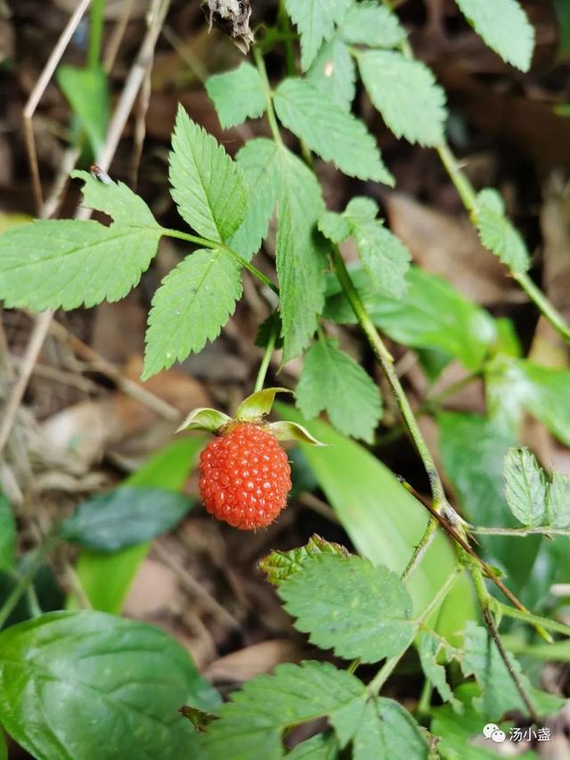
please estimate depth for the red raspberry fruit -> About 0.182m
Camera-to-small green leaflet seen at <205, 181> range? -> About 0.186m
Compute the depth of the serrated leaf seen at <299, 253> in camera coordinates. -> About 0.201m
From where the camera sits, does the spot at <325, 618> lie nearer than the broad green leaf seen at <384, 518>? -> Yes
